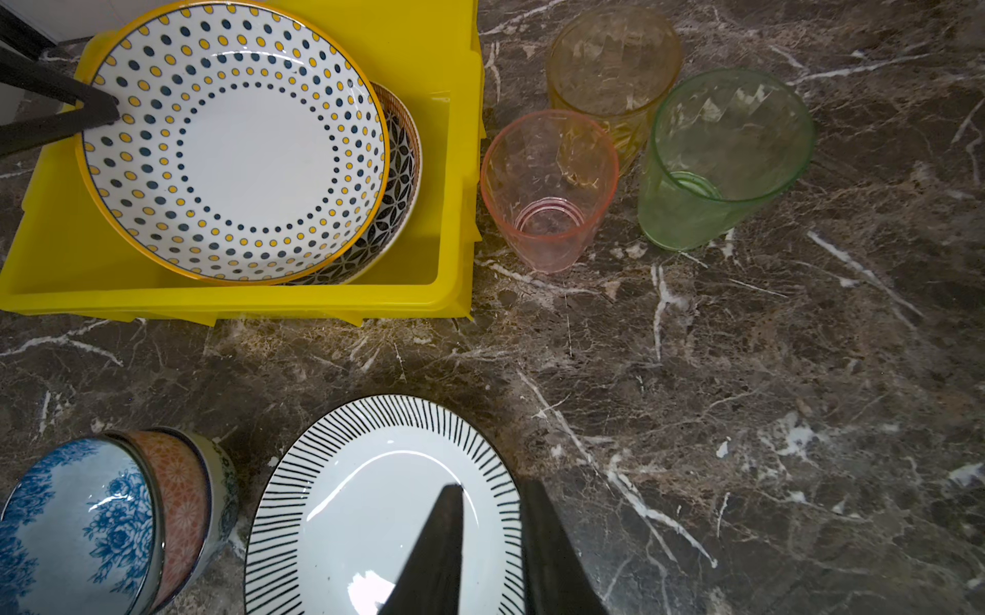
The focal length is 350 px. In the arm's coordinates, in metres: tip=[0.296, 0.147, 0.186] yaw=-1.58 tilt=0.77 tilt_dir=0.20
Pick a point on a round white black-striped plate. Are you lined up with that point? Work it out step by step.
Round white black-striped plate: at (360, 477)
Spot straight below the gripper: (535, 443)
Error right in the image ≈ -0.128 m
Error up in the image ≈ -0.021 m
Image right, in the arm's axes = (cos(yaw), sin(yaw)) = (cos(-1.58), sin(-1.58)) = (-0.009, -1.000)
Image up, in the arm's axes = (-sin(yaw), cos(yaw)) = (1.000, -0.009)
Move = error right × image right + error up × image up = -0.128 × (-0.009, -1.000) + (-0.021) × (1.000, -0.009) = (-0.020, 0.128) m
Goal = tip + move = (0.296, 0.147) + (-0.020, 0.128) = (0.276, 0.275) m
Distance to move = √((-0.020)² + 0.128²) = 0.130 m
Lined up (within 0.02 m)? 0.130 ≥ 0.02, so no
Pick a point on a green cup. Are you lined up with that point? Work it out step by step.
Green cup: at (695, 199)
Spot straight below the gripper: (535, 443)
Error right in the image ≈ 0.101 m
Error up in the image ≈ 0.128 m
Image right, in the arm's axes = (cos(yaw), sin(yaw)) = (cos(-1.58), sin(-1.58)) = (-0.009, -1.000)
Image up, in the arm's axes = (-sin(yaw), cos(yaw)) = (1.000, -0.009)
Move = error right × image right + error up × image up = 0.101 × (-0.009, -1.000) + 0.128 × (1.000, -0.009) = (0.127, -0.102) m
Goal = tip + move = (0.296, 0.147) + (0.127, -0.102) = (0.423, 0.045) m
Distance to move = √(0.127² + (-0.102)²) = 0.163 m
Lined up (within 0.02 m)? 0.163 ≥ 0.02, so no
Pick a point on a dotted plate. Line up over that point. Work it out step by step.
Dotted plate: at (237, 169)
Spot straight below the gripper: (535, 443)
Error right in the image ≈ -0.229 m
Error up in the image ≈ 0.201 m
Image right, in the arm's axes = (cos(yaw), sin(yaw)) = (cos(-1.58), sin(-1.58)) = (-0.009, -1.000)
Image up, in the arm's axes = (-sin(yaw), cos(yaw)) = (1.000, -0.009)
Move = error right × image right + error up × image up = -0.229 × (-0.009, -1.000) + 0.201 × (1.000, -0.009) = (0.203, 0.227) m
Goal = tip + move = (0.296, 0.147) + (0.203, 0.227) = (0.499, 0.374) m
Distance to move = √(0.203² + 0.227²) = 0.305 m
Lined up already (within 0.02 m)? 0.305 ≥ 0.02, so no
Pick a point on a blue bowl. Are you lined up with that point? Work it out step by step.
Blue bowl: at (87, 552)
Spot straight below the gripper: (535, 443)
Error right in the image ≈ -0.313 m
Error up in the image ≈ -0.066 m
Image right, in the arm's axes = (cos(yaw), sin(yaw)) = (cos(-1.58), sin(-1.58)) = (-0.009, -1.000)
Image up, in the arm's axes = (-sin(yaw), cos(yaw)) = (1.000, -0.009)
Move = error right × image right + error up × image up = -0.313 × (-0.009, -1.000) + (-0.066) × (1.000, -0.009) = (-0.063, 0.314) m
Goal = tip + move = (0.296, 0.147) + (-0.063, 0.314) = (0.233, 0.461) m
Distance to move = √((-0.063)² + 0.314²) = 0.320 m
Lined up (within 0.02 m)? 0.320 ≥ 0.02, so no
